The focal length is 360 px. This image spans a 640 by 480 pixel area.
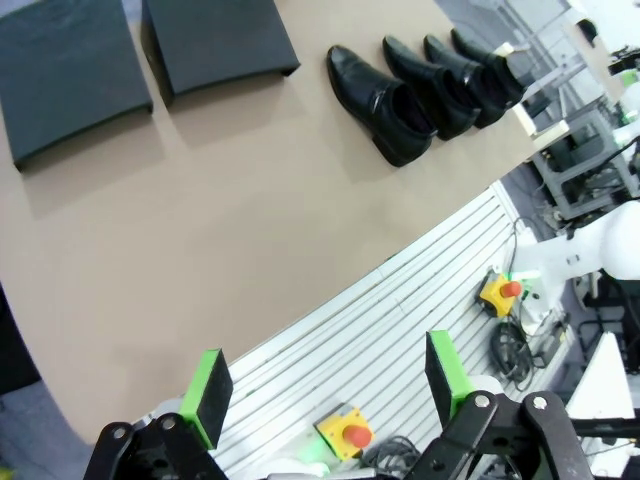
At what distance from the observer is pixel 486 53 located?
797 mm

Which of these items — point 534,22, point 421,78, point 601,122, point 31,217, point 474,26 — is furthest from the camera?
point 534,22

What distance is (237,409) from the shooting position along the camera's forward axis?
0.56 m

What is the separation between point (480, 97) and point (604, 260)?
46.2 centimetres

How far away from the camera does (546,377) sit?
85.9cm

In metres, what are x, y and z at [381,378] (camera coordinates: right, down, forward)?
(0.119, 0.262, 0.684)

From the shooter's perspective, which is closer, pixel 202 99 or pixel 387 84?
pixel 202 99

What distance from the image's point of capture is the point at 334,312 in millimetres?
677

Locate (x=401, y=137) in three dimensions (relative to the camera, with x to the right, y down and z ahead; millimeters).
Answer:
(135, -183, 587)

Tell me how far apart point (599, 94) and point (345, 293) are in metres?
4.09

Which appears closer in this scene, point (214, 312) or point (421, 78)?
point (214, 312)

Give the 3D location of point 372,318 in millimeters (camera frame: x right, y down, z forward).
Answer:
(101, 143, 707)

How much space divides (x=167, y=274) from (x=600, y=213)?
116.08 inches

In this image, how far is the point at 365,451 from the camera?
628 mm

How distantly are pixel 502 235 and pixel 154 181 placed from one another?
0.87 metres

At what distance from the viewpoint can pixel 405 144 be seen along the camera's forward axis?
59.2 cm

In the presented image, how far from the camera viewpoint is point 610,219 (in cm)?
63.4

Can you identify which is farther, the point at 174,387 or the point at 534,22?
the point at 534,22

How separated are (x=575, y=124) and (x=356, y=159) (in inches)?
82.76

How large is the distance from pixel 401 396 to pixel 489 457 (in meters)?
0.34

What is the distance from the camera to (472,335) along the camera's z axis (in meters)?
0.80

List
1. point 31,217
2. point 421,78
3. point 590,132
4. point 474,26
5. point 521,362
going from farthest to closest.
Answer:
1. point 474,26
2. point 590,132
3. point 521,362
4. point 421,78
5. point 31,217

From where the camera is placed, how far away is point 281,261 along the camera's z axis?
20.35 inches
